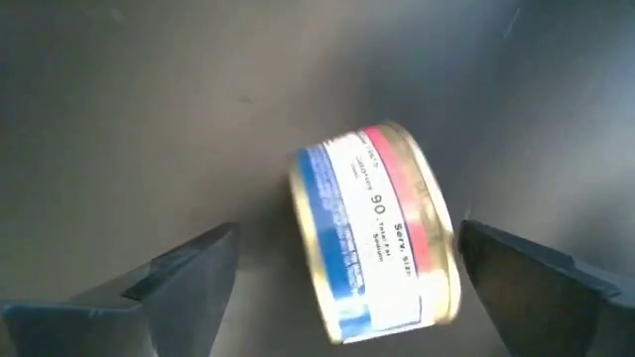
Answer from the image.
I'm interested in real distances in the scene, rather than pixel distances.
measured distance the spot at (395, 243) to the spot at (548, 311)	41 mm
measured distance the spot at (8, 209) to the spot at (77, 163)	38 mm
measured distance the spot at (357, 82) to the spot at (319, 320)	136 mm
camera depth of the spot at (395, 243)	99 mm
